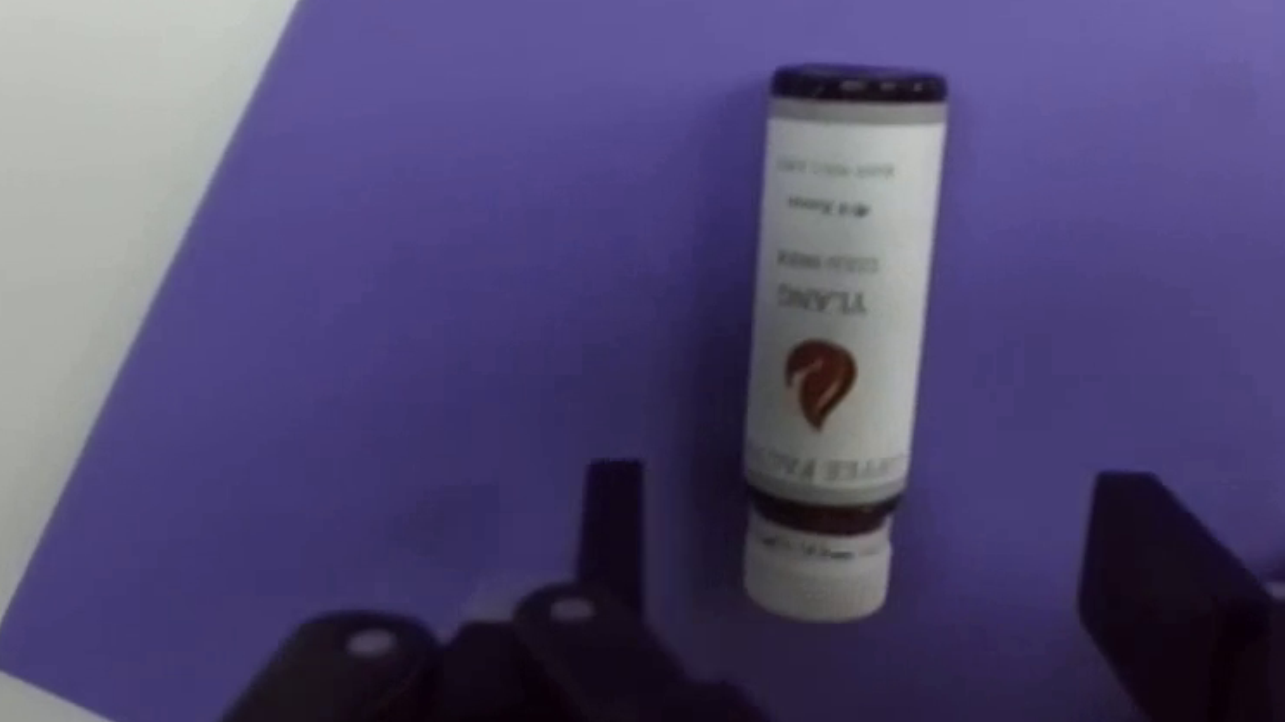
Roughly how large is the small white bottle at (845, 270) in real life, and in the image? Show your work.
Real size: about 8.2 cm
Edge pixels: (818, 623), (861, 66)
Size in pixels = sqrt((861 - 818)^2 + (623 - 66)^2) = 559 px
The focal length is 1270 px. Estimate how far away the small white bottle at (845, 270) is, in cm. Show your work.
Distance = focal length * real size / size in pixels = 1270 * 8.2 / 559 = 18.6 cm
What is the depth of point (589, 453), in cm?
19.9
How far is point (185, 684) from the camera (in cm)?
21.0
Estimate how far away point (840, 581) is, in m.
0.190
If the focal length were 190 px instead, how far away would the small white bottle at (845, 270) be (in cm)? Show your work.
Distance = focal length * real size / size in pixels = 190 * 8.2 / 559 = 2.8 cm
